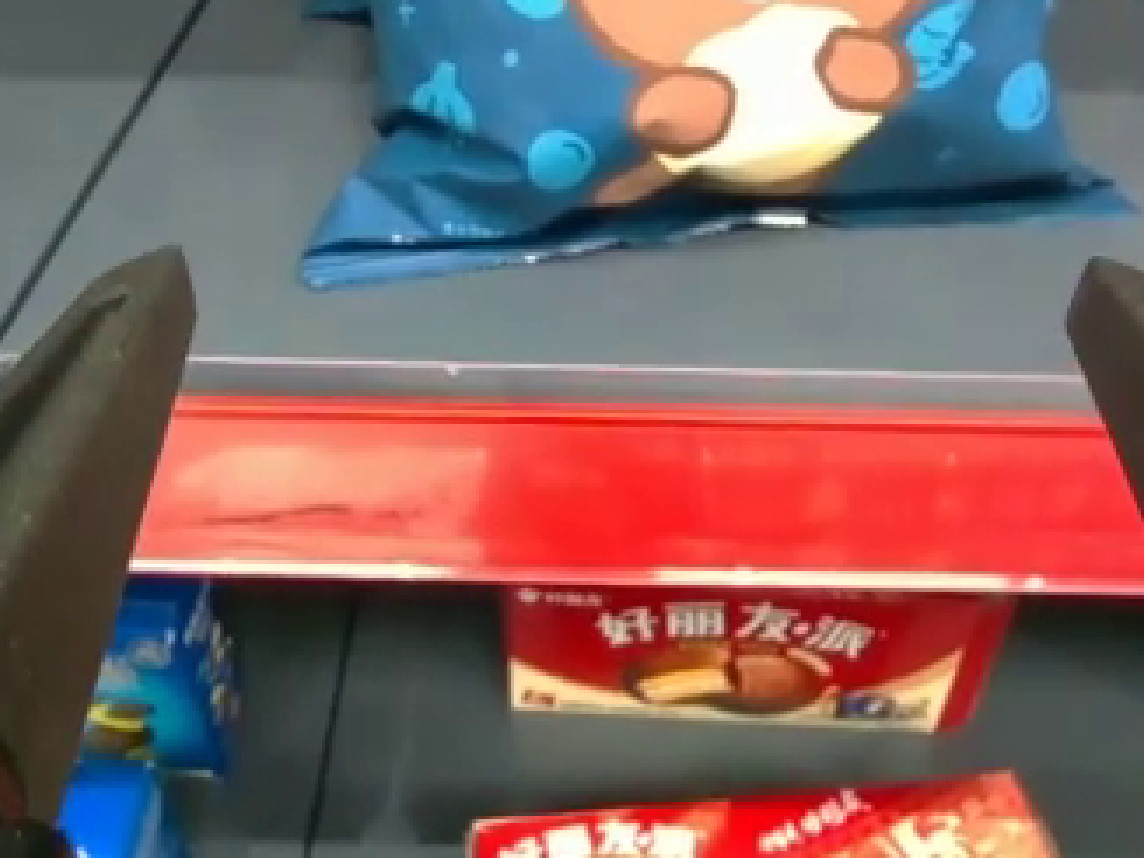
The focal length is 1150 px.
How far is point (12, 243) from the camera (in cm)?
29.9
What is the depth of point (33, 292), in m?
0.283
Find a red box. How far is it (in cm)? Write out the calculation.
Pixel: (869, 660)
Opposite edges: (507, 647), (990, 664)
Size in the image = √((990 - 507)² + (664 - 647)²) = 483 px
Real size ≈ 25.7 cm
Distance = focal length × real size / size in the image = 1150 × 25.7 / 483 = 61.2 cm
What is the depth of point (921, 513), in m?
0.253
